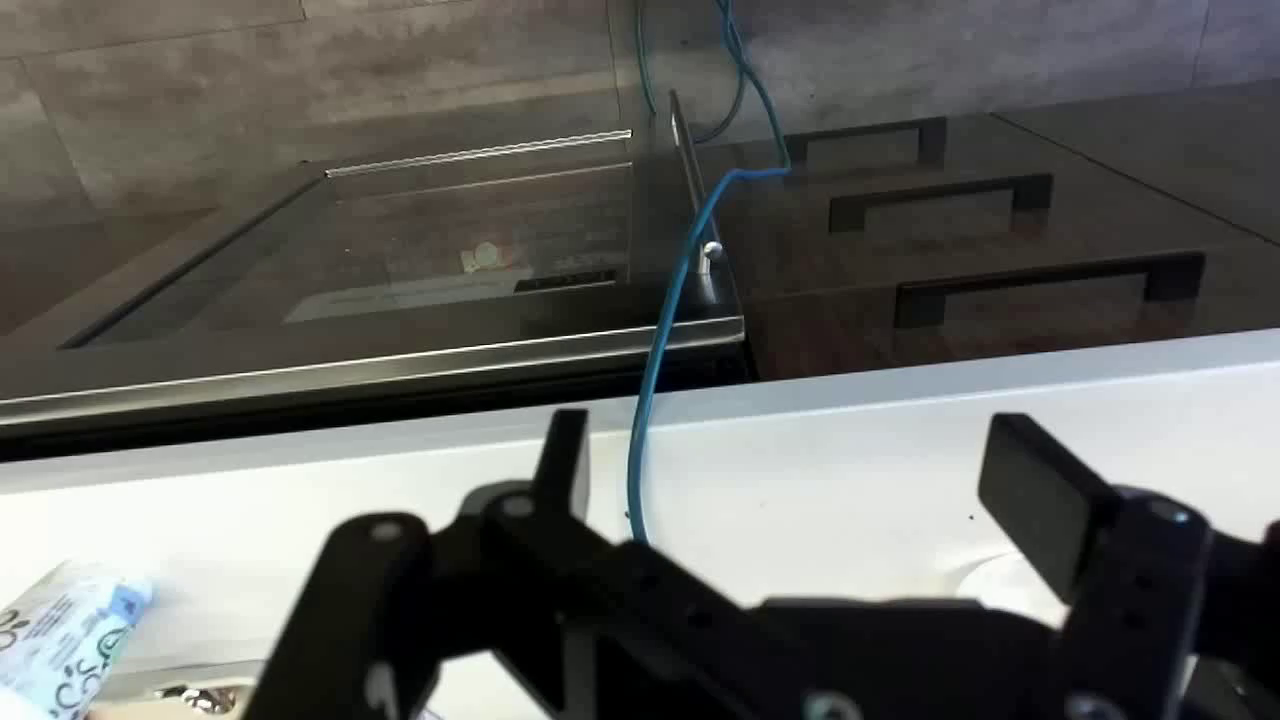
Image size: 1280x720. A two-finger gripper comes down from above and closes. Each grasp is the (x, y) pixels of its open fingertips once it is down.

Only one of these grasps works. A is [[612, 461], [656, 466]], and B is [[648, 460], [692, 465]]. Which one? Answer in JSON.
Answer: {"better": "A", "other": "misses"}

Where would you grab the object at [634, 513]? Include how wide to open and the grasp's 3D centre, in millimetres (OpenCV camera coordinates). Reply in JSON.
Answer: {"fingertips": [[610, 478], [655, 478]], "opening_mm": 28, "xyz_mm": [-7, 72, 462]}

